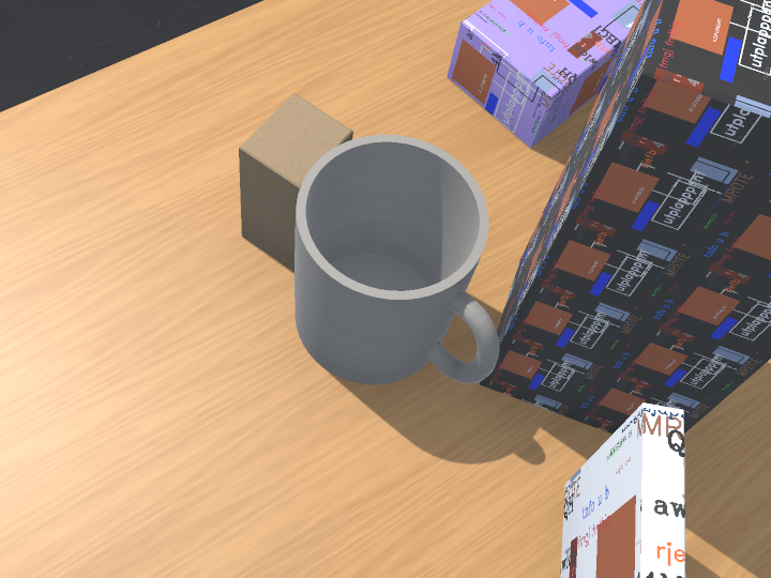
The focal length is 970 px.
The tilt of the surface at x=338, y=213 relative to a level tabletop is 88°.
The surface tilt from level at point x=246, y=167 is 90°.
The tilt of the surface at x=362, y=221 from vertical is 2°.
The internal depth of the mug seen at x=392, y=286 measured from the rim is 9.8 cm.
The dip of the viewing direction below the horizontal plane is 62°.
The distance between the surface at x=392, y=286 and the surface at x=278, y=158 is 10.4 cm.
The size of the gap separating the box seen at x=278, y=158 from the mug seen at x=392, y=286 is 0.4 cm.
